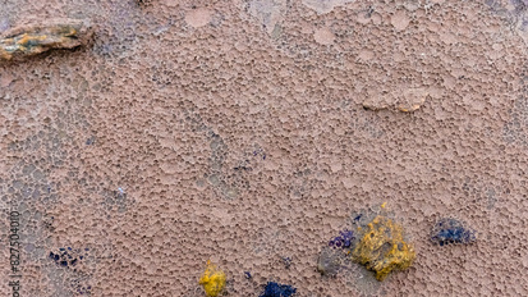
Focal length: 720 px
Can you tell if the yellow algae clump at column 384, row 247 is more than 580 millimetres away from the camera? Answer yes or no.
yes
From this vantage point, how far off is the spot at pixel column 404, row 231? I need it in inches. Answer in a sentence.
In this image, the depth of the spot at pixel column 404, row 231 is roughly 30.1 inches.
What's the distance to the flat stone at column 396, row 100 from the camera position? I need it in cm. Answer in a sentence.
The flat stone at column 396, row 100 lies at roughly 77.7 centimetres from the camera.
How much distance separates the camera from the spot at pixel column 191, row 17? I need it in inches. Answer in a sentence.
Seen from the camera, the spot at pixel column 191, row 17 lies at a depth of 31.6 inches.
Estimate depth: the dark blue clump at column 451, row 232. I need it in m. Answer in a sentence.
Measured from the camera, the dark blue clump at column 451, row 232 is 0.762 metres away.
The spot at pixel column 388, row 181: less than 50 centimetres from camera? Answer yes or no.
no
